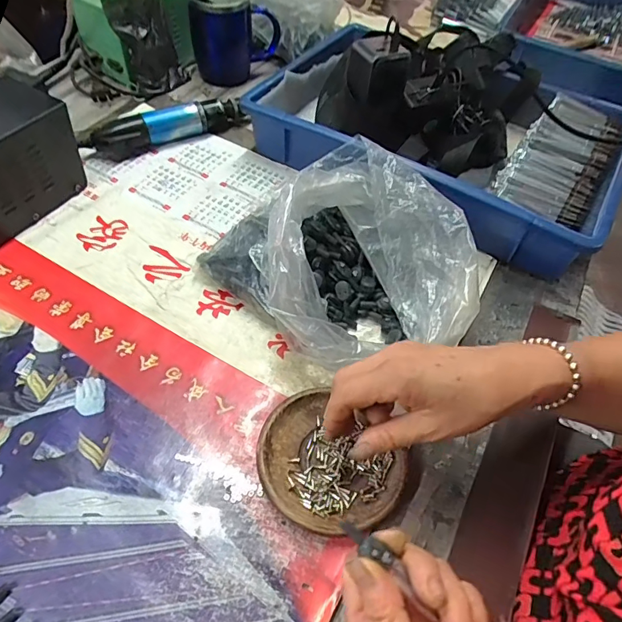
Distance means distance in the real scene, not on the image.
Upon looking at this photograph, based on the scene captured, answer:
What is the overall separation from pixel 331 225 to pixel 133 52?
0.390 metres

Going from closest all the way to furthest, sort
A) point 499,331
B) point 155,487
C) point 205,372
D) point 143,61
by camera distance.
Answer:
point 155,487 < point 205,372 < point 499,331 < point 143,61

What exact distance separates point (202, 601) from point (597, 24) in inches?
45.84

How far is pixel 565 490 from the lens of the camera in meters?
0.377

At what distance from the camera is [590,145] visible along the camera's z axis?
53.4 cm

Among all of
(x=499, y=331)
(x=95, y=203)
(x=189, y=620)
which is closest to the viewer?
(x=189, y=620)

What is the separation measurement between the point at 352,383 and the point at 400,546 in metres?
0.100

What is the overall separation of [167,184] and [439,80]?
13.78 inches

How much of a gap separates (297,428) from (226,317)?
13.6 centimetres

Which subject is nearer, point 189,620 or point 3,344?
point 189,620

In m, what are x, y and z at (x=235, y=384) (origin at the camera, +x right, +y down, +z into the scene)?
(-0.067, 0.066, 0.403)

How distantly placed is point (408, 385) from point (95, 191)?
1.447 feet

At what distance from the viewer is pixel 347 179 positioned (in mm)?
426

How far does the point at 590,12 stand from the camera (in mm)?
917

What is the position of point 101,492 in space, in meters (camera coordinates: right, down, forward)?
(-0.159, 0.138, 0.343)

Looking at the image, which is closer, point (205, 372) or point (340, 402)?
point (340, 402)

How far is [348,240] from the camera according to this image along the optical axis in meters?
0.455

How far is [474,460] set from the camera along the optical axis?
1.220 feet

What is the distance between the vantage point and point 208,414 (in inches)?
15.18

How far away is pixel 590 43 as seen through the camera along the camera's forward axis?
0.877 metres

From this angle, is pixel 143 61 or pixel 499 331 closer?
pixel 499 331

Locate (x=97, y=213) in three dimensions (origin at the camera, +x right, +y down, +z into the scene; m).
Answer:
(-0.242, -0.110, 0.512)

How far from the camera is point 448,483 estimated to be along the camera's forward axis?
36.2 centimetres
